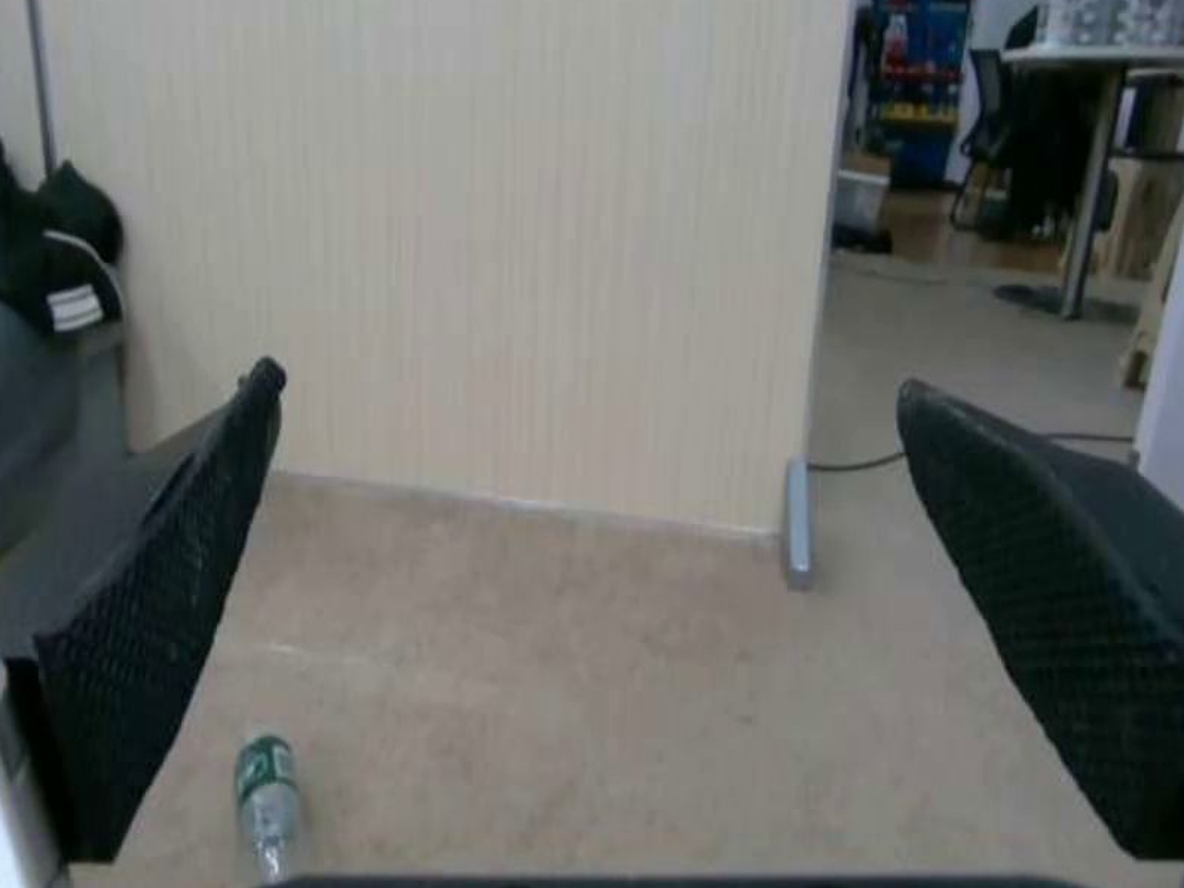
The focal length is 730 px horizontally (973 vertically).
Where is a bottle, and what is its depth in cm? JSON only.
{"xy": [268, 790], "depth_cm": 68.0}
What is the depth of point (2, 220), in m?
1.176
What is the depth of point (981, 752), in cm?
84.0
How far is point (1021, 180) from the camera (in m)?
4.214
